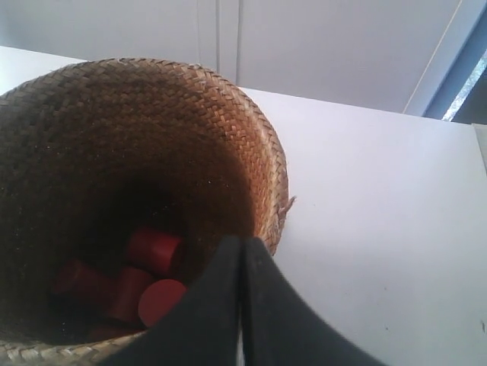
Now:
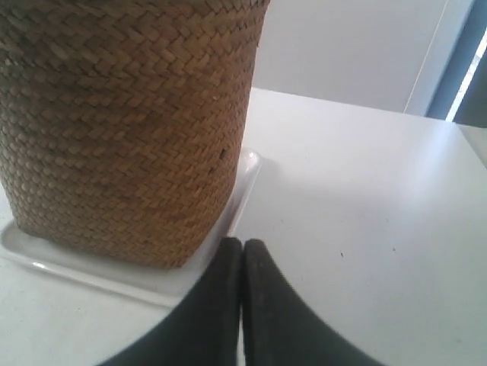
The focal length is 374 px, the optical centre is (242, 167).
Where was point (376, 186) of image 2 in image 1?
[379, 243]
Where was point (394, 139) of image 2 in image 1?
[404, 166]
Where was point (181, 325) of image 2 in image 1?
on the gripper
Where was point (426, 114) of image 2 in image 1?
[449, 76]
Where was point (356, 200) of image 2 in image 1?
[359, 266]
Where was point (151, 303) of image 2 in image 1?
out of view
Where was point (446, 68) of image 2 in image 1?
[474, 30]
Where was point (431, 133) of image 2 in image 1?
[443, 149]
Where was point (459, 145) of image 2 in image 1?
[470, 167]
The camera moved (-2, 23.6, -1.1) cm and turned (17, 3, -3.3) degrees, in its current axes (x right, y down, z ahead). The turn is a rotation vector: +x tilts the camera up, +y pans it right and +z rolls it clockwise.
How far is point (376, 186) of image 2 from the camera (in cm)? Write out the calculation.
In image 1: (379, 243)
Lens distortion: small
Without the rotation = (379, 243) rotated by (-17, -3, 3.3) degrees = (363, 376)
Shift in y = 376 - 186 = 190 px
Pixels from centre = 376 - 167 = 209 px
Depth = (focal length * move down - pixels from centre * move ahead) / shift = (374 * 23.6 - 209 * (-1.1)) / 190 = (8826.4 - (-229.9)) / 190 = 9056.3 / 190 = 47.7 cm
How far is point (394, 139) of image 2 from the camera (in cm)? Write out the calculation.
In image 1: (404, 166)
Lens distortion: small
Without the rotation = (404, 166) rotated by (-17, -3, 3.3) degrees = (385, 288)
Shift in y = 288 - 139 = 149 px
Pixels from centre = 288 - 167 = 121 px
Depth = (focal length * move down - pixels from centre * move ahead) / shift = (374 * 23.6 - 121 * (-1.1)) / 149 = (8826.4 - (-133.1)) / 149 = 8959.5 / 149 = 60.1 cm
